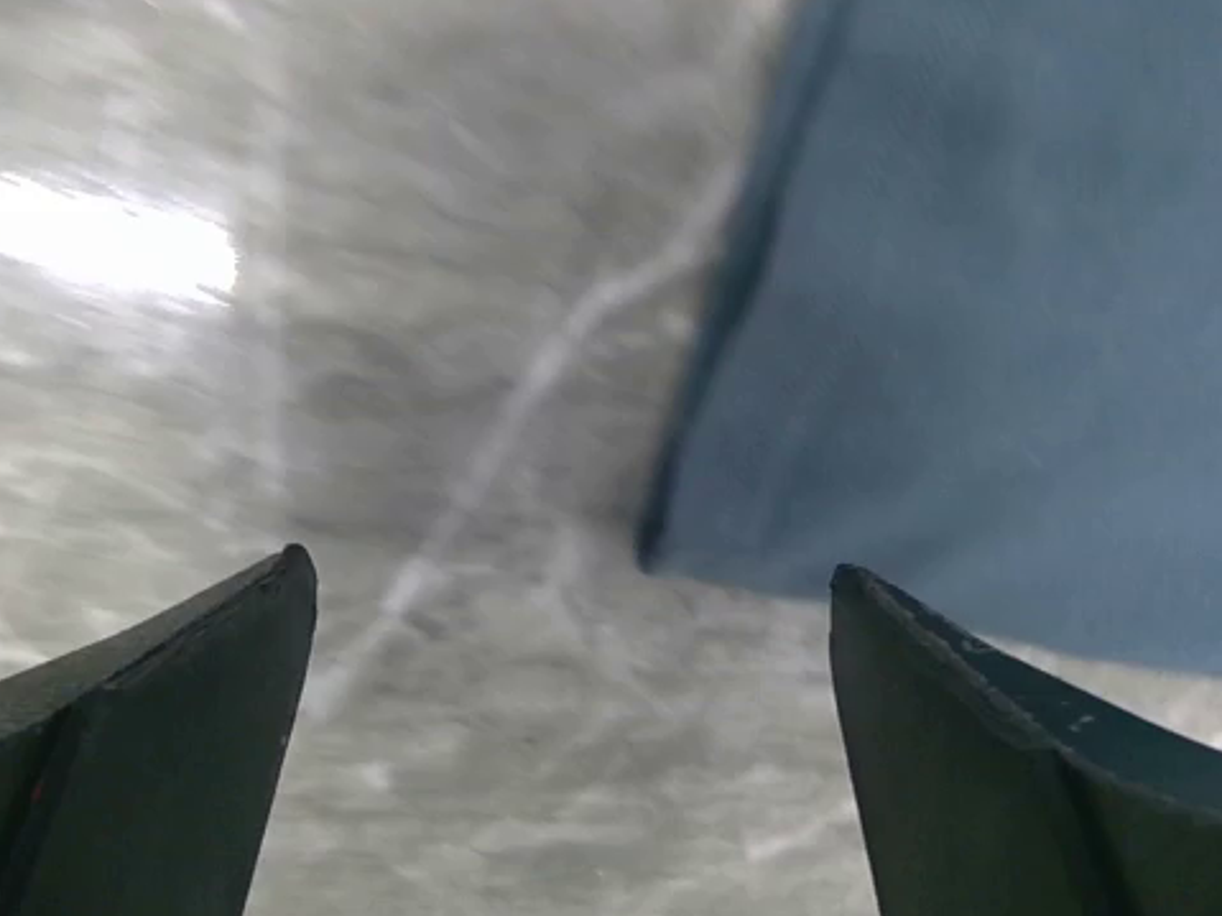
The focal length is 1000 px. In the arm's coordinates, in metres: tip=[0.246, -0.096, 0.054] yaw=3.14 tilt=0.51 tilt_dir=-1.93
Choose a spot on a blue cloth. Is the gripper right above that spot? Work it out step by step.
Blue cloth: pixel (1062, 353)
Where the gripper would land: (534, 462)
Error right in the image ≈ 0.105 m
Error up in the image ≈ 0.018 m
Image right, in the arm's axes = (cos(yaw), sin(yaw)) = (cos(3.14), sin(3.14)) = (-1.000, 0.002)
Image up, in the arm's axes = (-sin(yaw), cos(yaw)) = (-0.002, -1.000)
Move = error right * image right + error up * image up = 0.105 * (-1.000, 0.002) + 0.018 * (-0.002, -1.000) = (-0.105, -0.018) m
New position = tip + move = (0.246, -0.096) + (-0.105, -0.018) = (0.141, -0.114) m
Length of the move = sqrt((-0.105)^2 + (-0.018)^2) = 0.107 m
Lined up (within 0.02 m)? 0.107 >= 0.02, so no
